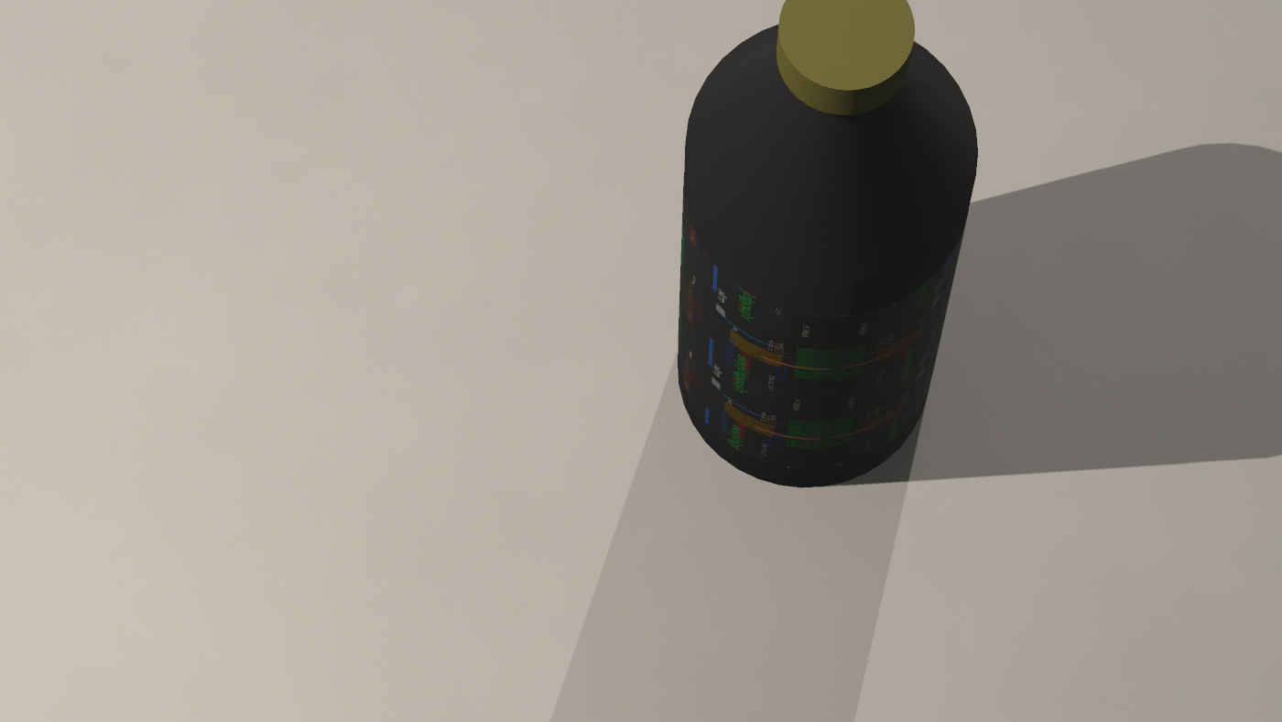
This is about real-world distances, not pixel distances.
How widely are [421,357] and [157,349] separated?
73 mm

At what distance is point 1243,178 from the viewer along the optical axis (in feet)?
3.354

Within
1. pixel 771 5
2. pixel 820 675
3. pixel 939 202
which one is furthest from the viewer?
pixel 771 5

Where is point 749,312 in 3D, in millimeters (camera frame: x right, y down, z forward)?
(26, -12, 884)

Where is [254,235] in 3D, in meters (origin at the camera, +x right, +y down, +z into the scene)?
(-0.107, -0.035, 1.015)

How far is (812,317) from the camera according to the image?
87.3 centimetres

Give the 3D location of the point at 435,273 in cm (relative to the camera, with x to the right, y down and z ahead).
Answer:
(-5.7, -2.4, 101.1)

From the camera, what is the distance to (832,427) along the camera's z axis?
94.5cm

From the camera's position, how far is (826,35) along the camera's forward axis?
804 millimetres

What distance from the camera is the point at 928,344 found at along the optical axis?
0.930 metres

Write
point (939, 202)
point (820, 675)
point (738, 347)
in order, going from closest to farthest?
1. point (939, 202)
2. point (738, 347)
3. point (820, 675)

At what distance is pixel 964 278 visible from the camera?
1.011m

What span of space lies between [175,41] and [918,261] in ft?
0.901

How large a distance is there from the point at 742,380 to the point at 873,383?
33 mm

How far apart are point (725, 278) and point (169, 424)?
194 millimetres

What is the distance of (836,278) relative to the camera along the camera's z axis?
2.793 ft

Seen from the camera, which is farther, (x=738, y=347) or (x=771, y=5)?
(x=771, y=5)

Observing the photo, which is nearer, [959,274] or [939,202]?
[939,202]

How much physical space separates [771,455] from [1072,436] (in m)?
0.087

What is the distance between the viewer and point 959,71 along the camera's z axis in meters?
1.034

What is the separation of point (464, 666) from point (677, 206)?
0.473 feet

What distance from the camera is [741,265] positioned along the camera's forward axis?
33.92 inches

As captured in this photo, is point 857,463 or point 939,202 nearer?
point 939,202
